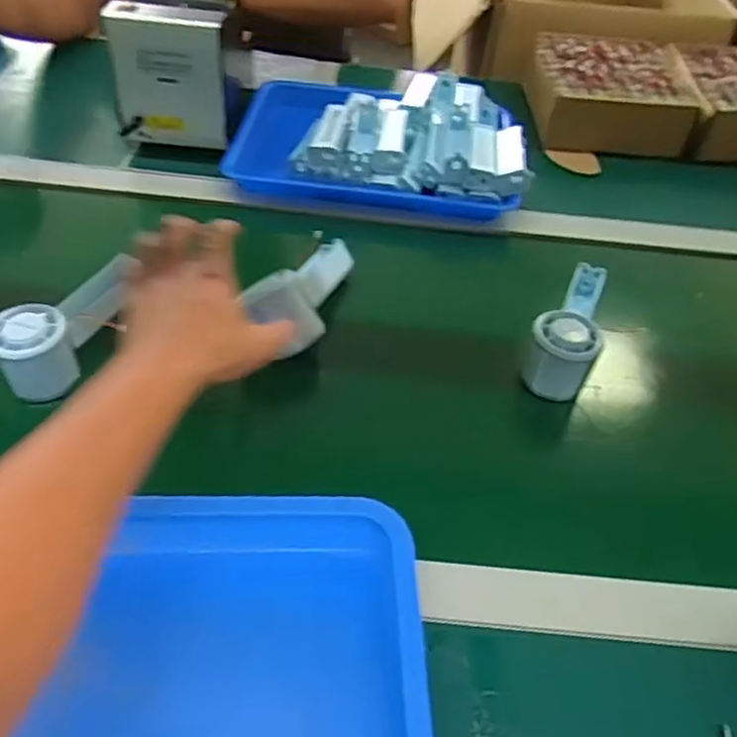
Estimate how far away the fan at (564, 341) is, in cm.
60.8
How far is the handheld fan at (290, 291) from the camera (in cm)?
59.3
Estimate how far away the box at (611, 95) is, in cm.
91.6
